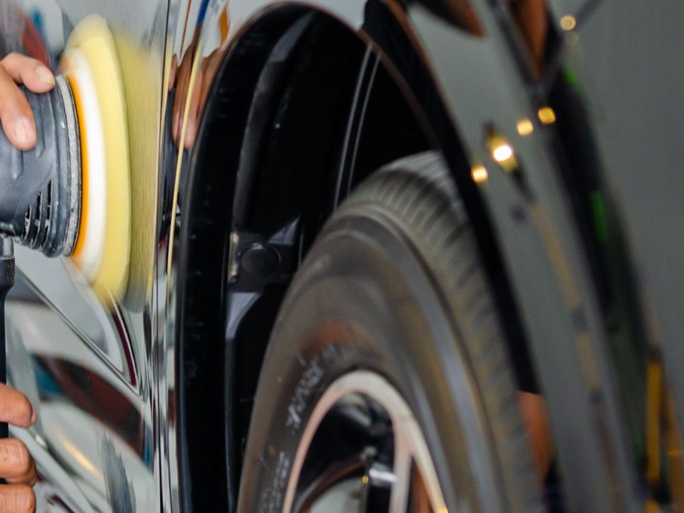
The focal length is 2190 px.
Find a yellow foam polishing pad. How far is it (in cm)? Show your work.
Pixel: (101, 156)
Opposite edges: (92, 16), (109, 298)
Apparent size = √((109 − 92)² + (298 − 16)²) = 283 px
Physical size ≈ 16.6 cm
Distance from the camera = focal length × physical size ÷ apparent size = 2190 × 16.6 ÷ 283 = 128.5 cm
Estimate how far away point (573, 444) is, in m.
0.90
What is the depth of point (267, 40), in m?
1.14
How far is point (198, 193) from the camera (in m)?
1.19
